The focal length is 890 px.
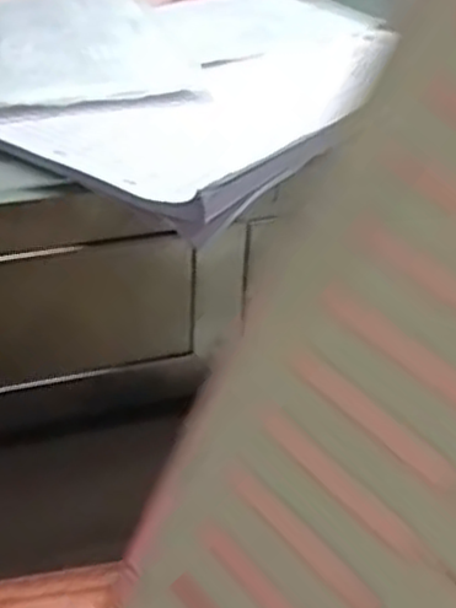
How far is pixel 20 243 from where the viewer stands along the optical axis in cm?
44.8

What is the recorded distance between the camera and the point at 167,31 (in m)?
0.586

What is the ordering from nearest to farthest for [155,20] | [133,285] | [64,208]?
[64,208] < [133,285] < [155,20]

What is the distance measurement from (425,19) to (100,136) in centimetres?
26.7

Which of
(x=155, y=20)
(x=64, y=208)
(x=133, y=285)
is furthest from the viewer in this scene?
(x=155, y=20)

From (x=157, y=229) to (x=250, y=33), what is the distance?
0.203 meters

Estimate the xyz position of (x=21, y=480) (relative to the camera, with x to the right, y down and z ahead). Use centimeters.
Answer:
(-28.3, 23.9, 126.5)

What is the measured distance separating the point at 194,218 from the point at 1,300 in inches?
5.21

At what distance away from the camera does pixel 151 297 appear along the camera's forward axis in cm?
50.0

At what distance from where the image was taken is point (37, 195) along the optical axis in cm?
43.4

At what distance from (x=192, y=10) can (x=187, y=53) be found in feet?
0.279

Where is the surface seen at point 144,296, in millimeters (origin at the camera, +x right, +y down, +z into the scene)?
(-46, -5, 498)

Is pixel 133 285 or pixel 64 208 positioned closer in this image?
pixel 64 208

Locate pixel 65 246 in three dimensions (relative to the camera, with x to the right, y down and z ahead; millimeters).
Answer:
(-83, -31, 457)

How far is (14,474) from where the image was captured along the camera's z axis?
1264mm

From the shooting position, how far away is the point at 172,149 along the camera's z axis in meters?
0.482

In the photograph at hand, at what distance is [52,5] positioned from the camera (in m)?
0.610

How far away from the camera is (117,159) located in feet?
1.524

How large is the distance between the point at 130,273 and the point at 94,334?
0.161 ft

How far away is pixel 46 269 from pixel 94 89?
10.8cm

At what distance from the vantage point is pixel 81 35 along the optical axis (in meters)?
0.559

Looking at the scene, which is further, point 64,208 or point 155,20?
point 155,20
